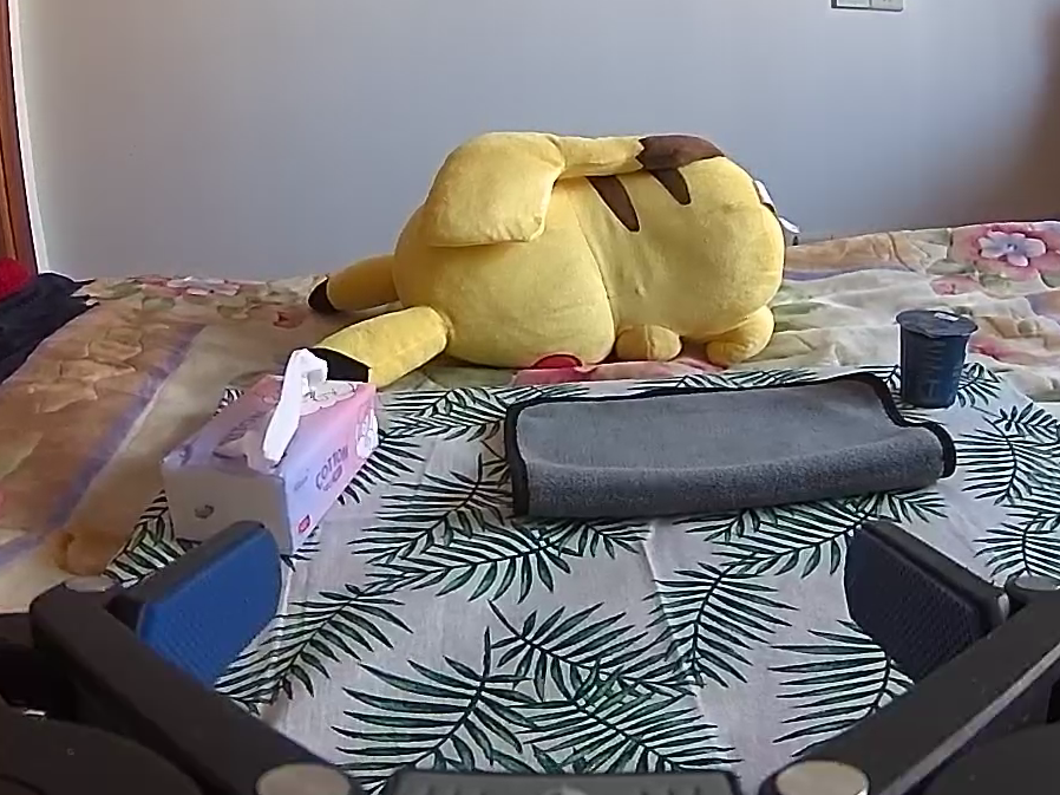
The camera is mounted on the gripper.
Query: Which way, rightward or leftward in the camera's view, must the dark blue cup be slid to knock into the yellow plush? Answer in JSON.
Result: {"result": "leftward"}
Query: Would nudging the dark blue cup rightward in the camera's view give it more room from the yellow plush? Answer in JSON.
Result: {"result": "yes"}
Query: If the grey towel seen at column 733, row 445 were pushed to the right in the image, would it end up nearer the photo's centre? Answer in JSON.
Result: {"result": "no"}
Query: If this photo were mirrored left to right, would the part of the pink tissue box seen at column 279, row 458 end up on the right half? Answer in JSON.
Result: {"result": "yes"}
